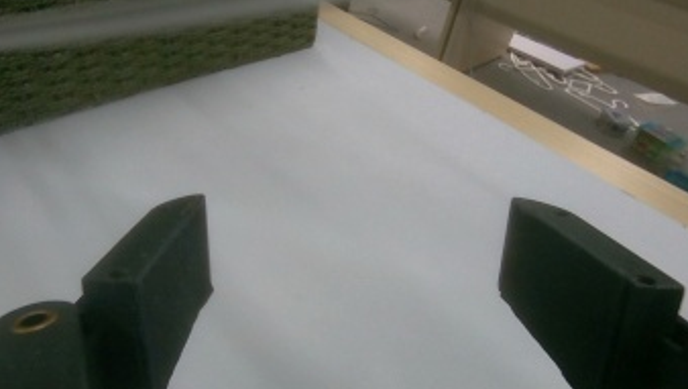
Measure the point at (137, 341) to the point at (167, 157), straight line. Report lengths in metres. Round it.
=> 0.30 m
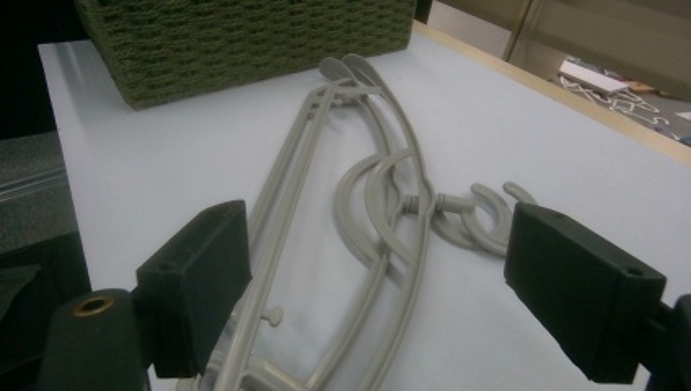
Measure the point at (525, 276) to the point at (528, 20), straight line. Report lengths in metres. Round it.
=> 1.83 m
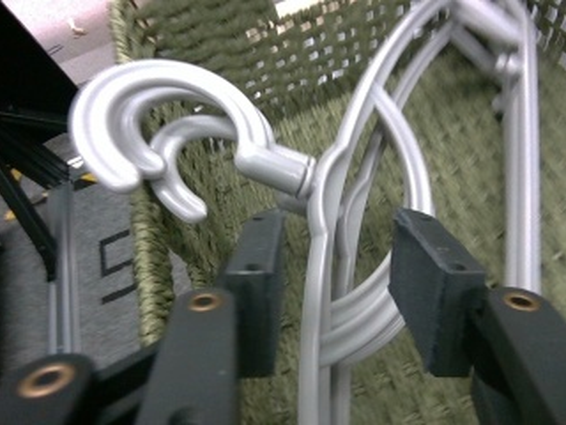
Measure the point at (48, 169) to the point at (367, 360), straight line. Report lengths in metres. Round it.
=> 1.25 m
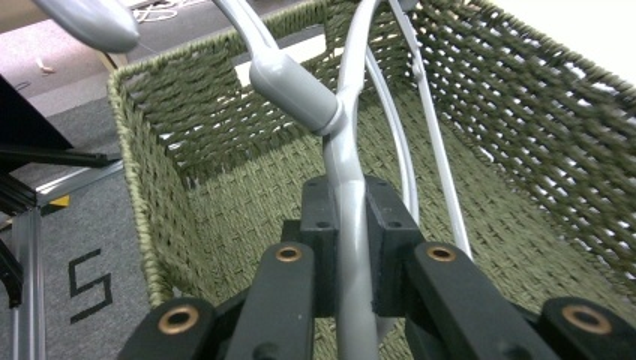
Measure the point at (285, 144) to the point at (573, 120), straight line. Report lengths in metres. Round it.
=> 0.22 m
